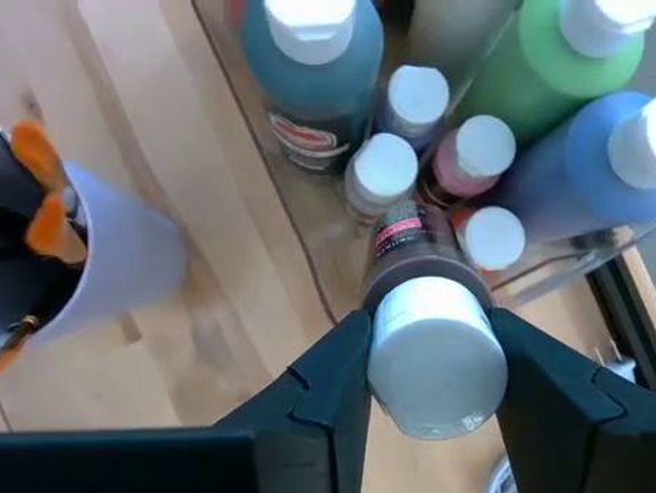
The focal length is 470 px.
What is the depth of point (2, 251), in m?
0.17
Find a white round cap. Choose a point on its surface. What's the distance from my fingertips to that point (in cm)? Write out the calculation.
Where the fingertips would meet: at (439, 335), depth ≈ 10.9 cm
White round cap: at (312, 23), depth ≈ 13.9 cm
Forward = object depth − fingertip depth = 13.9 − 10.9 = 3.0 cm
Right of the fingertips ≈ -3.5 cm
Down from the fingertips ≈ -8.8 cm
Straight-line distance = √(forward² + right² + down²) = √(3.0² + (-3.5)² + (-8.8)²) = 9.9 cm
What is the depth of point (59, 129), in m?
0.28
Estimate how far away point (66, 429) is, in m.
0.27
